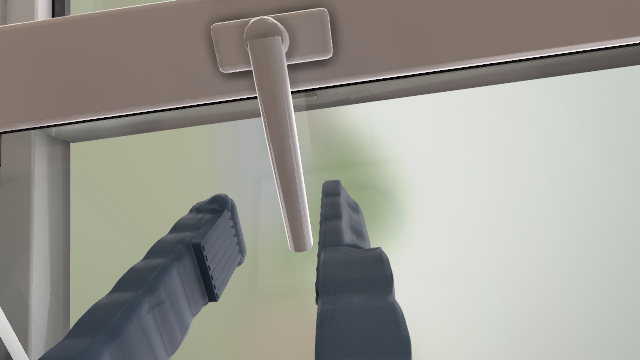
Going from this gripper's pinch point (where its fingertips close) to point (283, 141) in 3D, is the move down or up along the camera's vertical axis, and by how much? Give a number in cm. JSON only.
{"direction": "up", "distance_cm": 3.7}

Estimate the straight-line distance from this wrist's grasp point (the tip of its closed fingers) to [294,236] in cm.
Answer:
2.9

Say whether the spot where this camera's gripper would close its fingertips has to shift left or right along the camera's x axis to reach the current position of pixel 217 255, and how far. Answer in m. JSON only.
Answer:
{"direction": "left", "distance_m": 0.049}

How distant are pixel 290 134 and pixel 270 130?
11 mm

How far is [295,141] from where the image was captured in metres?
0.19

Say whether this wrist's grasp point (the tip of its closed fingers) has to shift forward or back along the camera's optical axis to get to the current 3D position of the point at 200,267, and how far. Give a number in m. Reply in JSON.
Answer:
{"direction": "back", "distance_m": 0.043}

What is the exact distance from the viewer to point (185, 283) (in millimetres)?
141

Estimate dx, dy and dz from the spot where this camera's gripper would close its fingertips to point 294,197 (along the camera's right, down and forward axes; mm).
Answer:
(-17, -7, 5)

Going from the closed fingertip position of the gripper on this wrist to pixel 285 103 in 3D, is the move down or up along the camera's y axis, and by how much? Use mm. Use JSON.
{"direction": "up", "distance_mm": 56}

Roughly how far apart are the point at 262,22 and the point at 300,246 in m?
0.12

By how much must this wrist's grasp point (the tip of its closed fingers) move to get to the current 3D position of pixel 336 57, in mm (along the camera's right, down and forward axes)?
(7, -93, 27)

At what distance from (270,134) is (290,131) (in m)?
0.01

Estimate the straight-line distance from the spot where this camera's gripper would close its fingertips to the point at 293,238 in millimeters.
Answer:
30

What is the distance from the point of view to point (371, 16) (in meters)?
0.21

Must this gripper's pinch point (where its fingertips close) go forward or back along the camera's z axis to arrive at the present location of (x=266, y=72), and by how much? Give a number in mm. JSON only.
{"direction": "back", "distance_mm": 20}

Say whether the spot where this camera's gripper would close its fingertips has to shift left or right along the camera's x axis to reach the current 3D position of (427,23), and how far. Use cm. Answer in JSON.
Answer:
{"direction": "right", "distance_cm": 6.2}

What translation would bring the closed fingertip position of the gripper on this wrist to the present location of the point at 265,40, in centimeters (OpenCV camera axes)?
(-2.9, -8.4, -2.4)

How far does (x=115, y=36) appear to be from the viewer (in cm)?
21.4

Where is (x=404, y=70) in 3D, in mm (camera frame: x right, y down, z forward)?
(53, -69, 223)

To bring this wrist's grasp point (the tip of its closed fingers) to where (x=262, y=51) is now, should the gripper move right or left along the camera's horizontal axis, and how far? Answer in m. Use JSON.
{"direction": "left", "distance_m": 0.031}
